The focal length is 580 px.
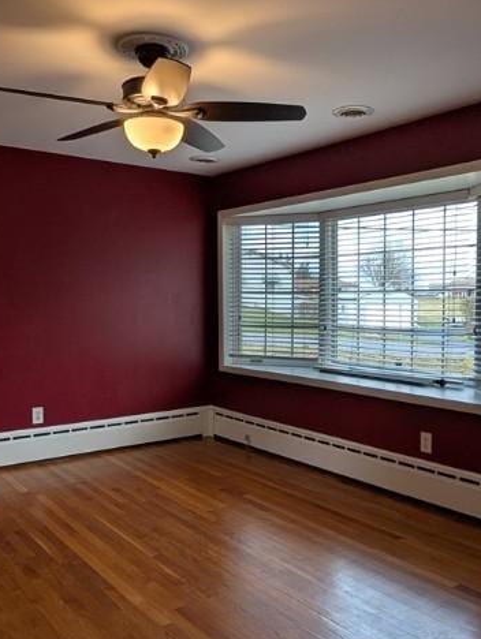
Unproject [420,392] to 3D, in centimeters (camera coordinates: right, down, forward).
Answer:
(120, 49, 380)

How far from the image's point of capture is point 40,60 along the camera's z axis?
2.76m

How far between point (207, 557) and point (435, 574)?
1137 mm

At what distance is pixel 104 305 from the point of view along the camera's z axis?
5036 millimetres

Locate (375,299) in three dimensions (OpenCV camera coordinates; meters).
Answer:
(1.02, -0.15, 4.35)

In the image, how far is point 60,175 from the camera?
4.75 meters

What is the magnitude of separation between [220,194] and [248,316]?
117 centimetres

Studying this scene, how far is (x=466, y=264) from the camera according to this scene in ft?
12.3

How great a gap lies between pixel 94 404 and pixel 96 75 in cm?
287

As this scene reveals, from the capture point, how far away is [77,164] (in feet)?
15.8

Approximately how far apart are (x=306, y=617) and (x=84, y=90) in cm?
283

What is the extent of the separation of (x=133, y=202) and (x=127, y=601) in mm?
3453

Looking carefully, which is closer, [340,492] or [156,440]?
[340,492]

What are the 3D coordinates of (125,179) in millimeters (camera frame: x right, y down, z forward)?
(-996, -1212, 5086)

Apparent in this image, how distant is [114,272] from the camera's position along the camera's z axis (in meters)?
5.08

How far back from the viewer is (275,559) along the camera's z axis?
9.68 ft

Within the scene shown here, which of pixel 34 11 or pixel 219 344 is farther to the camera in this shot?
pixel 219 344

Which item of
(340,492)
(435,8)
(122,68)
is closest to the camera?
(435,8)

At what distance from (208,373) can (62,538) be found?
257 cm

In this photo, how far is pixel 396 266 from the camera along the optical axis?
4.19 meters

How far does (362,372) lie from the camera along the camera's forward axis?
4.48 m

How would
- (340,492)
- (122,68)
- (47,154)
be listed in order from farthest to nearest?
(47,154)
(340,492)
(122,68)

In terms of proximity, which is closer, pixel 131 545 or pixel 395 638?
pixel 395 638
